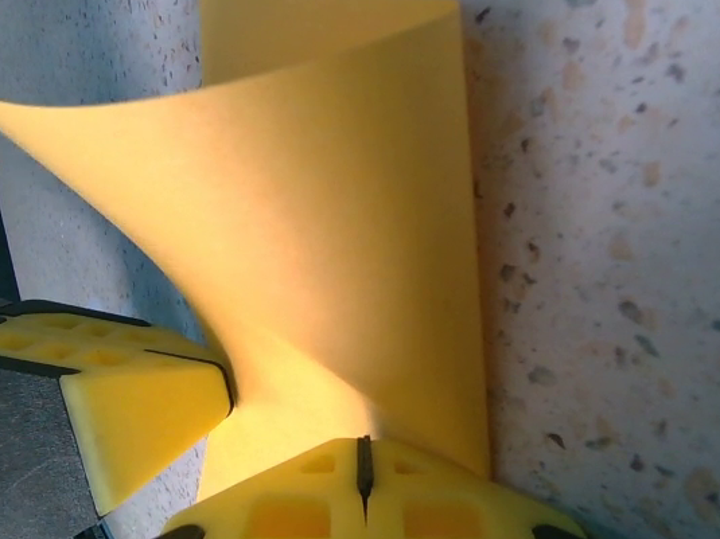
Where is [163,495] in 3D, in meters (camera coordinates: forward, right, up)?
(0.241, -0.091, -0.104)

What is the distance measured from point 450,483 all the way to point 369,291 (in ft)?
0.095

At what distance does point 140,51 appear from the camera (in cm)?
14.7

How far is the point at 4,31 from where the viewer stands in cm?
31.5

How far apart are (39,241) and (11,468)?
310 millimetres

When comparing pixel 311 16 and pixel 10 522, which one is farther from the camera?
pixel 10 522

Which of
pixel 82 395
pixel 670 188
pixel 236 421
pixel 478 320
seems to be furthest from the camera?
pixel 236 421

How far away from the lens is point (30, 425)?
0.116m

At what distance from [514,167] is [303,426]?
7.7 centimetres

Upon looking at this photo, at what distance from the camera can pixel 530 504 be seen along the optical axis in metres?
0.066

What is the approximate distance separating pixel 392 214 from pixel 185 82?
8.7 centimetres

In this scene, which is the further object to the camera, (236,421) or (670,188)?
(236,421)

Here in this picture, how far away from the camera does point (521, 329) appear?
0.066 metres

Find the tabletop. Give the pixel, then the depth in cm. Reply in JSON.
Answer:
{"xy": [627, 214], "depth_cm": 5.3}

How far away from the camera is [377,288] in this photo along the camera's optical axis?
0.073m

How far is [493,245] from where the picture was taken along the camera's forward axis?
6.7 cm

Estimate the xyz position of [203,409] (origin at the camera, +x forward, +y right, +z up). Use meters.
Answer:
(0.137, -0.041, -0.036)

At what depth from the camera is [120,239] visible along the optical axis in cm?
20.5
